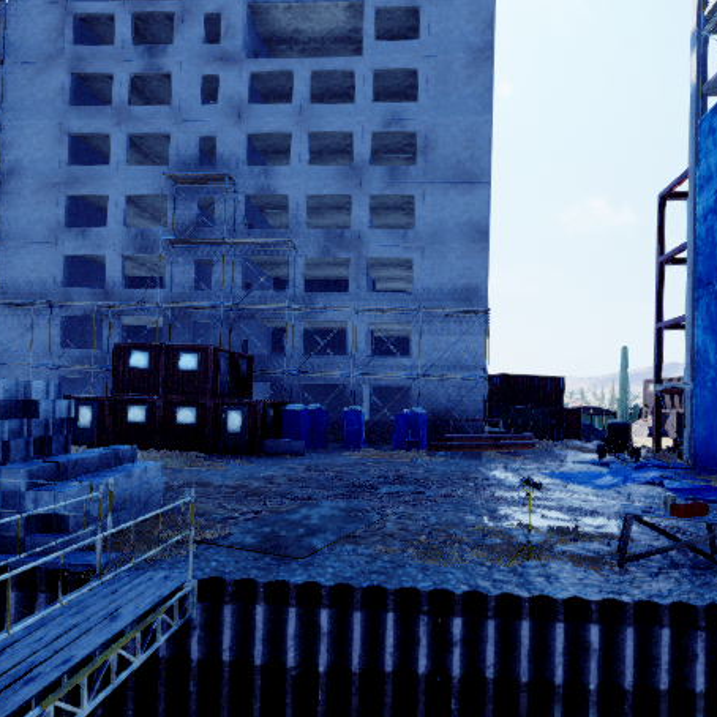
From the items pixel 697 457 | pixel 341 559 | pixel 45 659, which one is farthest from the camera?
pixel 697 457

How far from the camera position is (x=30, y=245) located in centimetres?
3515

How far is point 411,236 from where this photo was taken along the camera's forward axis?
1263 inches

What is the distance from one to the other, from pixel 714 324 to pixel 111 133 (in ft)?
121

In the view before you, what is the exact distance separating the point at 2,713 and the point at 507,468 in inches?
778

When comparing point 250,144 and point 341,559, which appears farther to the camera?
point 250,144

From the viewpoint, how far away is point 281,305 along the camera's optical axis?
30.9 m

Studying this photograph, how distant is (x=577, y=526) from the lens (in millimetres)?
11313

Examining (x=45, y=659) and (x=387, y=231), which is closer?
(x=45, y=659)

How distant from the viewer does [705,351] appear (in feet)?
69.8

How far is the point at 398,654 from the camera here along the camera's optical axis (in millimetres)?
7366

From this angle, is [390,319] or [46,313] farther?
[46,313]

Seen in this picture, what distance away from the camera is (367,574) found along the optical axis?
8132 mm

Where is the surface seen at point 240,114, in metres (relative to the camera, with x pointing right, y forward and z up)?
(-7.45, 34.11, 15.56)

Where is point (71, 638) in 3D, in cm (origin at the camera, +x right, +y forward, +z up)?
(-325, 575, -320)

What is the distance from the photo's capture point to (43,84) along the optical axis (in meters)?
36.0

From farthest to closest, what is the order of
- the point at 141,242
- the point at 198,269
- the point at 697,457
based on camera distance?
the point at 198,269 > the point at 141,242 > the point at 697,457

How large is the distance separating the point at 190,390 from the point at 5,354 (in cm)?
1828

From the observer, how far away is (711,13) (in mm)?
26647

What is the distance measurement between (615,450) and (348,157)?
26.8 meters

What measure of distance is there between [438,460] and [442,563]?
15.4m

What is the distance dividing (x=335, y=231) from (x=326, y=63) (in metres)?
10.8

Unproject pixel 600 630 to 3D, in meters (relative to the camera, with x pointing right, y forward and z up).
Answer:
(3.58, 7.00, -4.02)
